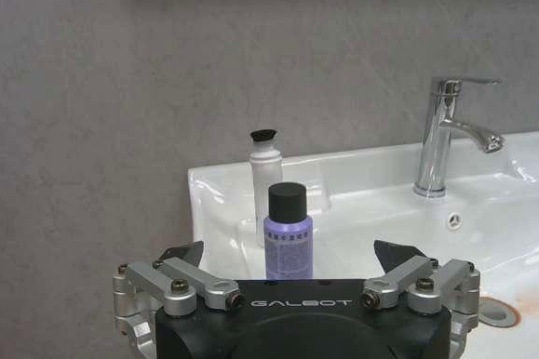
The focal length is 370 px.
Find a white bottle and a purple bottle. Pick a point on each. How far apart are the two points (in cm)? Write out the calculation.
White bottle: pixel (266, 173), depth ≈ 44.2 cm
Purple bottle: pixel (288, 225), depth ≈ 31.8 cm
Gap in the image plane ≈ 4.6 cm
Depth gap = 44.2 - 31.8 = 12.4 cm
Distance = sqrt(gap in the image plane^2 + depth gap^2) = sqrt(4.6^2 + 12.4^2) = 13.2 cm
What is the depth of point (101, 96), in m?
0.526
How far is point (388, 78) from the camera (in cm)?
62.3
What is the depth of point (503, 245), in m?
0.588
